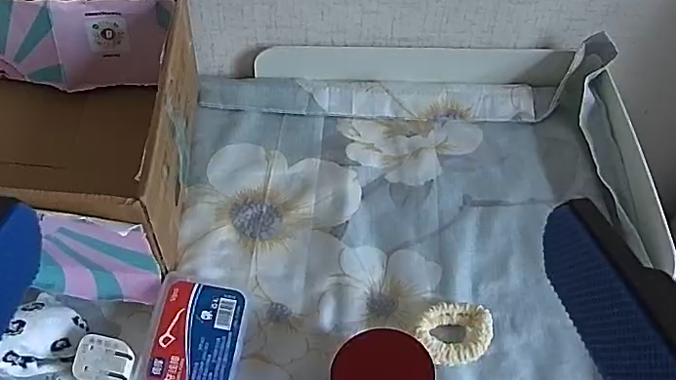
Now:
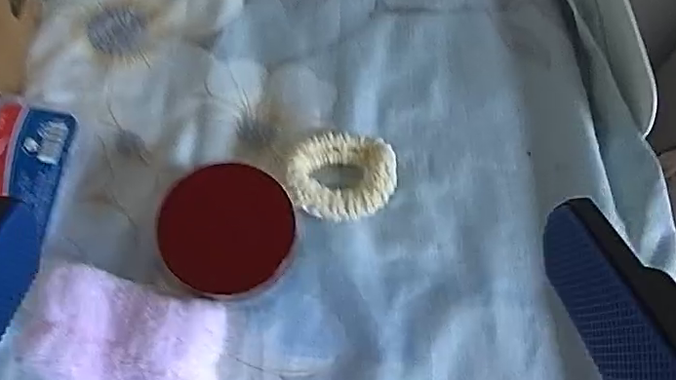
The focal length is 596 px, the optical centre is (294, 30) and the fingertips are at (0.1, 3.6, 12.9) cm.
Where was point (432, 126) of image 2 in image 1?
[512, 294]
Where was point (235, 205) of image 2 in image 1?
[391, 360]
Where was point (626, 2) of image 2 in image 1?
[652, 186]
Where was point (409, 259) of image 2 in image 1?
out of view
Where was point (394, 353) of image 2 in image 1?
out of view
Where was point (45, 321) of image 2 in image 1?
out of view
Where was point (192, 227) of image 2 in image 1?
[362, 377]
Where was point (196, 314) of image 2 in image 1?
out of view
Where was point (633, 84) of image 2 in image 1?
[659, 253]
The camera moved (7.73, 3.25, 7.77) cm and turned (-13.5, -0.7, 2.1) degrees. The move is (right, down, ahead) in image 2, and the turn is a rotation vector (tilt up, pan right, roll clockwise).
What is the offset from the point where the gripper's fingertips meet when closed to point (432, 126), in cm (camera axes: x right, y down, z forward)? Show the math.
Same point in image 1: (512, 294)
Lens distortion: too large to triangulate
Depth ≈ 27.2 cm
Right of the camera ≈ 6.5 cm
Down from the camera ≈ 4.5 cm
Offset = (right, down, depth) − fingertips = (6.5, 4.5, 27.2) − (0.1, 3.6, 12.9) = (6.4, 0.9, 14.3) cm
Would the fingertips close on that exact spot? no
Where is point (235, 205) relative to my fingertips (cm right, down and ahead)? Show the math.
Same point in image 1: (391, 360)
Lens distortion: too large to triangulate
Depth ≈ 21.4 cm
Right of the camera ≈ -2.2 cm
Down from the camera ≈ 6.5 cm
Offset = (right, down, depth) − fingertips = (-2.2, 6.5, 21.4) − (0.1, 3.6, 12.9) = (-2.3, 2.9, 8.5) cm
Would the fingertips close on that exact spot? no
